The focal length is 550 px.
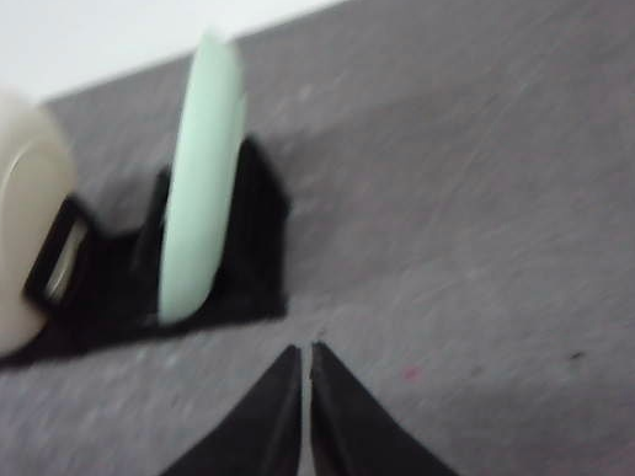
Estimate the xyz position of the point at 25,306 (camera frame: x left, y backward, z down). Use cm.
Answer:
(20.4, -38.7, 4.8)

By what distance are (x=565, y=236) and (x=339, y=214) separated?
164 millimetres

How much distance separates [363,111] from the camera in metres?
0.522

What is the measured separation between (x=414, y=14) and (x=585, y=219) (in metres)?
0.344

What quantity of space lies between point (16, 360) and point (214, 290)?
0.602 feet

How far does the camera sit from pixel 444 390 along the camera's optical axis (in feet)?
1.047

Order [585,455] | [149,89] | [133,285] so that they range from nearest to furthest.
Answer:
[585,455]
[133,285]
[149,89]

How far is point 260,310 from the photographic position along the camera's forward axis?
0.388 m

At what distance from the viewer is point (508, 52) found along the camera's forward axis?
504 millimetres

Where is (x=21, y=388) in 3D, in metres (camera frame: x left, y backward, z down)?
(0.231, -0.434, 0.117)

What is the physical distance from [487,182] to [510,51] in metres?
0.166

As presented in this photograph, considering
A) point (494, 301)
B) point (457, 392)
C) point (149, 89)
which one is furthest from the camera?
point (149, 89)

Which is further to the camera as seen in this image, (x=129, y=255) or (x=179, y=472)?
(x=129, y=255)

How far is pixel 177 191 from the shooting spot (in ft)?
0.914

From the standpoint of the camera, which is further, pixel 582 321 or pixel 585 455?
pixel 582 321

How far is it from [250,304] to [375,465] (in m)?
0.312

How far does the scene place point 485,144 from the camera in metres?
0.438

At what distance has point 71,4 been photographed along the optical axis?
0.714m

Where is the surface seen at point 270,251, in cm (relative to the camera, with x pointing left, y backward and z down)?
(3.4, -40.2, 1.0)

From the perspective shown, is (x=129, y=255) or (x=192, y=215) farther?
(x=129, y=255)

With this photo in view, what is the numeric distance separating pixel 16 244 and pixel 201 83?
0.187 metres

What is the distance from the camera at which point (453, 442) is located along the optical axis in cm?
29.9

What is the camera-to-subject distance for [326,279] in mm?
403
